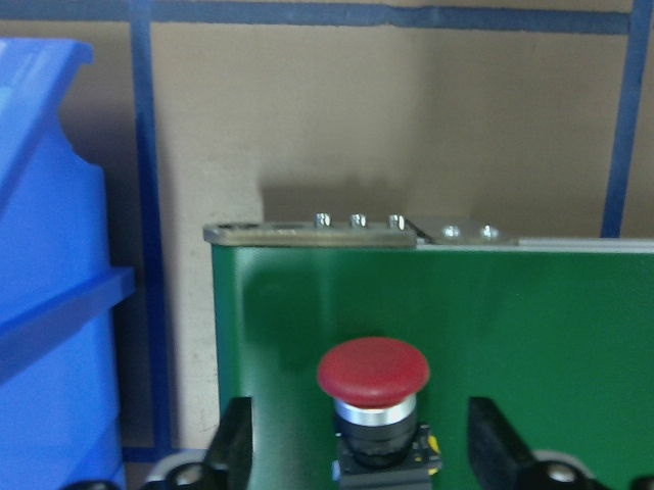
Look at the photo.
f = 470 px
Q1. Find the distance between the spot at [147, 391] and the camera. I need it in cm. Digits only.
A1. 26.8

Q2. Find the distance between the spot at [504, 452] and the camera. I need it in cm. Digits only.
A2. 11.9

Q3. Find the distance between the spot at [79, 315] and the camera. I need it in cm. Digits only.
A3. 19.9

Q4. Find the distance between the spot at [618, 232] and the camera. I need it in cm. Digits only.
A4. 24.5

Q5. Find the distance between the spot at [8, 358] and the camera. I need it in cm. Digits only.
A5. 15.6

